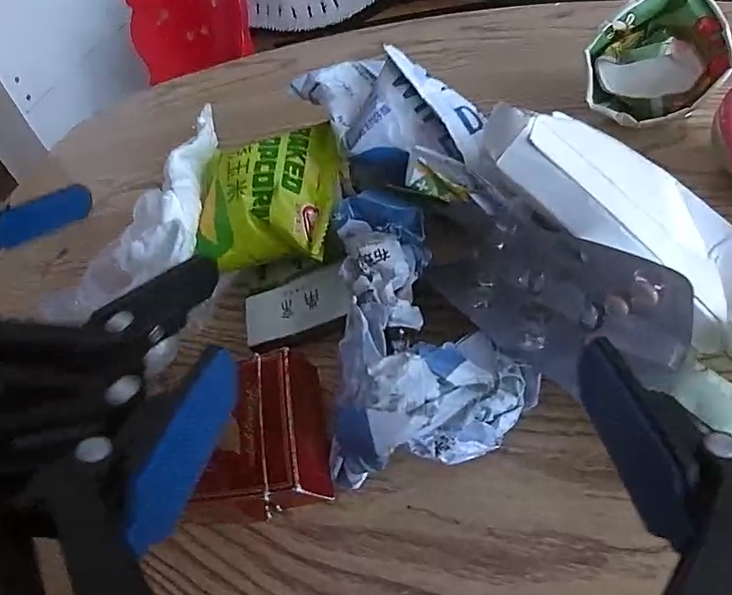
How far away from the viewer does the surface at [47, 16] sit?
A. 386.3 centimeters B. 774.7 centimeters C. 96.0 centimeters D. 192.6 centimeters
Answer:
C
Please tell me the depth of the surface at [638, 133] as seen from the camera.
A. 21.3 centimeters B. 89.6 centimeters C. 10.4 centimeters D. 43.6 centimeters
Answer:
A
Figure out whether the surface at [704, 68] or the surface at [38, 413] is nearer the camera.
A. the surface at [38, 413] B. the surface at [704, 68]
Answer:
A
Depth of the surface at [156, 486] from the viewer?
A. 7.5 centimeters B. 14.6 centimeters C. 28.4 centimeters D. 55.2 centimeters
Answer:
A
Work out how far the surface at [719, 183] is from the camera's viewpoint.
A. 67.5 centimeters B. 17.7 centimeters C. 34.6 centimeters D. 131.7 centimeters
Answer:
B
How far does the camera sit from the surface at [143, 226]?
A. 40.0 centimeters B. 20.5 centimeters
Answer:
B
